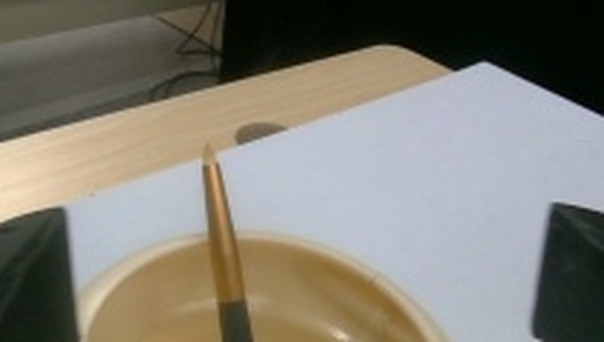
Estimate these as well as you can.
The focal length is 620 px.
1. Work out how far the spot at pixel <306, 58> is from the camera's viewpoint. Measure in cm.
Around 157.9cm.
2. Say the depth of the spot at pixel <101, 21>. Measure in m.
Around 1.573m.
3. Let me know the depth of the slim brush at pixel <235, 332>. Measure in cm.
Around 14.9cm.
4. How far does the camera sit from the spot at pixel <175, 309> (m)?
Around 0.162m.
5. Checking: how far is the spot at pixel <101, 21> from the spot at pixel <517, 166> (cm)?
Around 137.6cm.
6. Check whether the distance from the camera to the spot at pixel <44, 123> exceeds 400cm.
Nope.
